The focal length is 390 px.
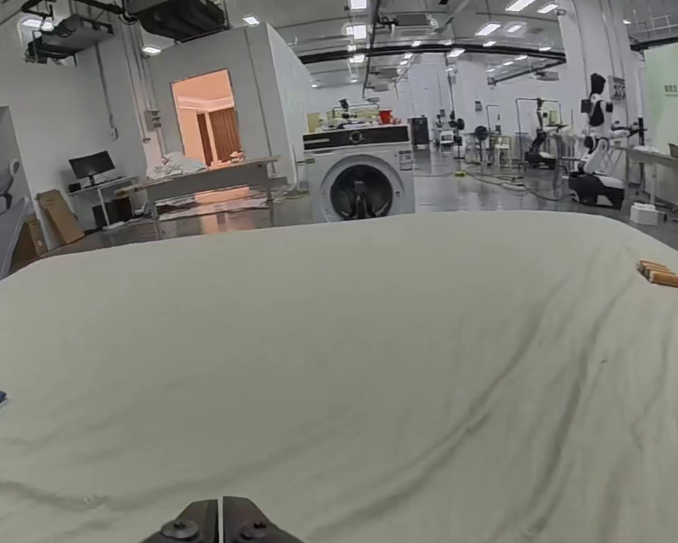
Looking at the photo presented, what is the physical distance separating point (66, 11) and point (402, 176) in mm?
6163

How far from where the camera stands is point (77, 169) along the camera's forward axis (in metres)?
4.978

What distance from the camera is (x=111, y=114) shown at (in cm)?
579.5

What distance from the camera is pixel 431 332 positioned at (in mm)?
478

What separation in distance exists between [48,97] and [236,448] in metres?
6.798

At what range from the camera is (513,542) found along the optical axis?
20.5 cm

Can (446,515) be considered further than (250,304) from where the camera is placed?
No

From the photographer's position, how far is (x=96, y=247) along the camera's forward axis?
433.7cm

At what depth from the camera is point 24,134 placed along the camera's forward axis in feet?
13.688

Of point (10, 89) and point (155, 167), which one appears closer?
point (155, 167)

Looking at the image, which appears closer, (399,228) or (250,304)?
(250,304)

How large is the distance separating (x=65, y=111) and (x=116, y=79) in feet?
3.728

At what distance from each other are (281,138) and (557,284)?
667.9cm

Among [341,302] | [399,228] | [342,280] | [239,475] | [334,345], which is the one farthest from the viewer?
[399,228]

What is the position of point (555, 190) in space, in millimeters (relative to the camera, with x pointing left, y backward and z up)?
(-3200, -5221, 1230)

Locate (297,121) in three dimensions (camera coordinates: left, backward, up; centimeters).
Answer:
(67.3, -732.0, 293.7)

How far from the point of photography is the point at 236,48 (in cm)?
617.5

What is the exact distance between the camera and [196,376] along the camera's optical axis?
40.8 centimetres

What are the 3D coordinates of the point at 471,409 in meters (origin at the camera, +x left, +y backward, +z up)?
(-0.128, -0.338, -0.120)

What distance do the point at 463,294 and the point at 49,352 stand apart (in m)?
0.644

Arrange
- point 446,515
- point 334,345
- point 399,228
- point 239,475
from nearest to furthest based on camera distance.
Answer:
point 446,515 < point 239,475 < point 334,345 < point 399,228

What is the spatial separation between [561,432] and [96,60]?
25.601 ft

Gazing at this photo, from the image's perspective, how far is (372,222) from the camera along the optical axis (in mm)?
1066
